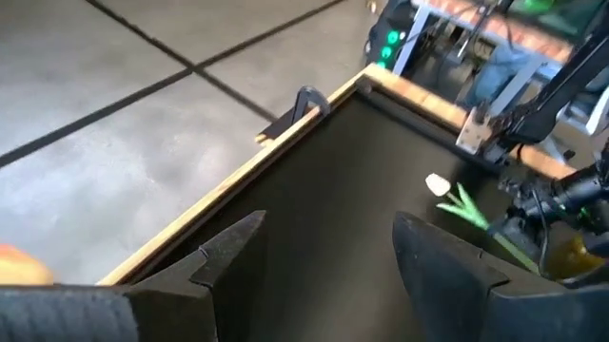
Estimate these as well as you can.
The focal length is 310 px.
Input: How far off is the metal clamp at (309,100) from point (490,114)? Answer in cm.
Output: approximately 49.0 centimetres
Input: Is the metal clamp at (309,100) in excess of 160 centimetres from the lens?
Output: no
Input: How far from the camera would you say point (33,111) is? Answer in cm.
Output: approximately 168.2 centimetres
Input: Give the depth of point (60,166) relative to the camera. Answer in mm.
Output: approximately 1503 millimetres
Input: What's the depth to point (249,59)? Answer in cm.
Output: approximately 236.9 centimetres
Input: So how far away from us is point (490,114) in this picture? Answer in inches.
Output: approximately 32.2 inches
